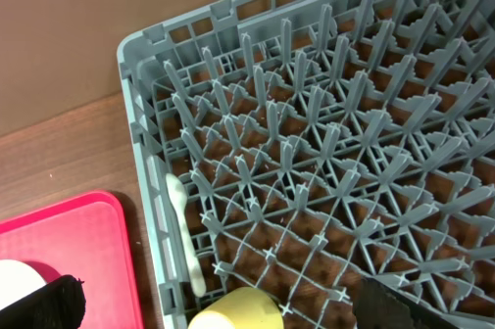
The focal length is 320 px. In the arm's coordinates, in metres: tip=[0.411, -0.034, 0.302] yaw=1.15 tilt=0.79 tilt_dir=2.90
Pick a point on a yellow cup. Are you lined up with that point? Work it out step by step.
Yellow cup: at (234, 321)
Going straight down, the gripper lands at: (260, 291)
Gap right in the picture ≈ -0.022 m
Gap up in the picture ≈ -0.025 m
Picture right, in the arm's axes = (cos(yaw), sin(yaw)) = (cos(1.15), sin(1.15)) = (0.408, 0.913)
Picture up, in the arm's axes = (-sin(yaw), cos(yaw)) = (-0.913, 0.408)
Move = gap right × picture right + gap up × picture up = -0.022 × (0.408, 0.913) + (-0.025) × (-0.913, 0.408) = (0.014, -0.030) m
Goal = tip + move = (0.411, -0.034) + (0.014, -0.030) = (0.425, -0.064) m
Length of the move = √(0.014² + (-0.030)²) = 0.033 m
Lined up (within 0.02 m)? 0.033 ≥ 0.02, so no
